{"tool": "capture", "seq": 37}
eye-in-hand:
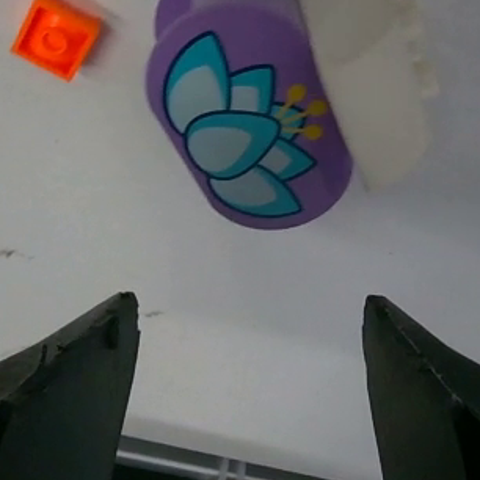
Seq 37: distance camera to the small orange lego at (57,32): 14.8 cm
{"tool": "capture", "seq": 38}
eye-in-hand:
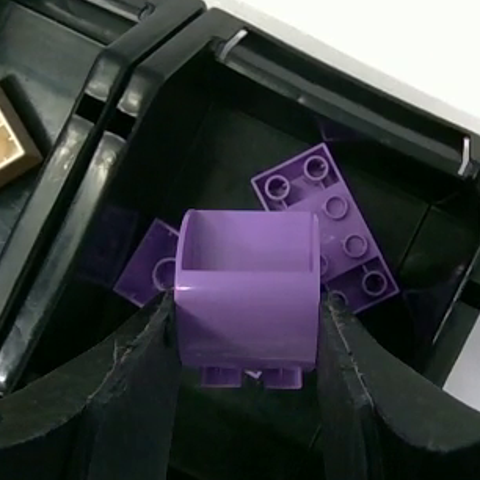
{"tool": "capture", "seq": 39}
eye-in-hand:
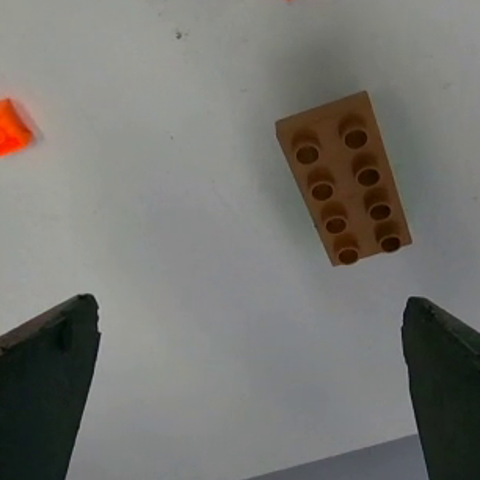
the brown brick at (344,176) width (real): 3.0 cm
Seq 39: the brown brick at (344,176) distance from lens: 20.8 cm
